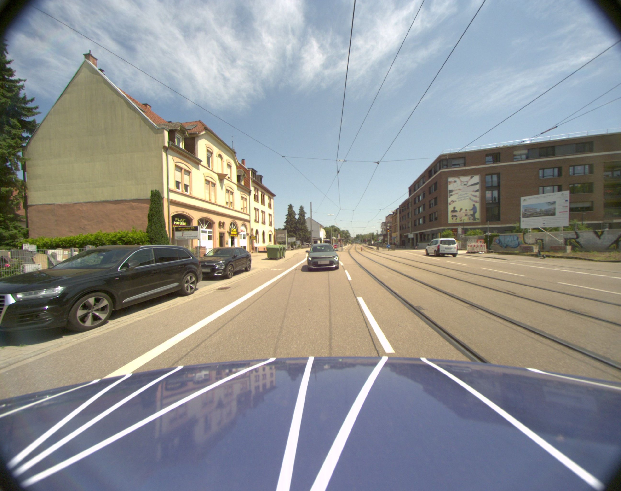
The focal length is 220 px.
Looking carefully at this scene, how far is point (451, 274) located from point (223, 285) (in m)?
10.4

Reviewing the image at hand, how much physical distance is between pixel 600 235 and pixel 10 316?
31.8 m

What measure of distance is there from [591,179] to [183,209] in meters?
57.3

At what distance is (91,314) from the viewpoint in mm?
4412

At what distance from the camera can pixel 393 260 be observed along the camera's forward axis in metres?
16.9

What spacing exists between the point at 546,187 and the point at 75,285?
2342 inches

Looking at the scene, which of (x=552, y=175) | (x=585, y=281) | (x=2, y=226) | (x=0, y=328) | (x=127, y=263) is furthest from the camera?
(x=552, y=175)

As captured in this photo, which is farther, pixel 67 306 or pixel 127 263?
pixel 127 263

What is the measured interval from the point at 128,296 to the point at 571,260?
77.3 feet

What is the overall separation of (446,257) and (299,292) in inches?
694

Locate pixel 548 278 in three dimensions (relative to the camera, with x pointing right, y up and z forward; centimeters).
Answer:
(926, -121, 852)

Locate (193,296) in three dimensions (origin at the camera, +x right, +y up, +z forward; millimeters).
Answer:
(-4192, -1725, 7717)

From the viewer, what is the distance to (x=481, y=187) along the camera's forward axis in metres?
38.3

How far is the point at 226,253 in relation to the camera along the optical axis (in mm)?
11540

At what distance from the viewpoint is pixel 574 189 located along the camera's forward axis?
3504 cm

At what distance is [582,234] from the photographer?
1853 centimetres

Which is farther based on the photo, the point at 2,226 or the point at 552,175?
the point at 552,175

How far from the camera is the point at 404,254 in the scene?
2436cm

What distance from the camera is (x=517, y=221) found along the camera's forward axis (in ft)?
121

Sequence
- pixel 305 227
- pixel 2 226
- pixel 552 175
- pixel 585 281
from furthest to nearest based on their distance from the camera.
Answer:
1. pixel 305 227
2. pixel 552 175
3. pixel 2 226
4. pixel 585 281

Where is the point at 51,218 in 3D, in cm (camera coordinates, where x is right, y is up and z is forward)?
(-2127, 238, 1781)

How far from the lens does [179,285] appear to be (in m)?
6.87

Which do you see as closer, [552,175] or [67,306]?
[67,306]
